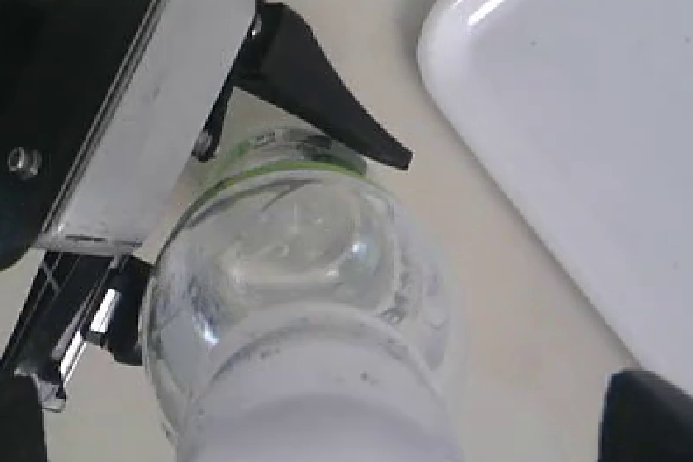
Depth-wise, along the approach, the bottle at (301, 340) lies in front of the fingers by 0.010 m.
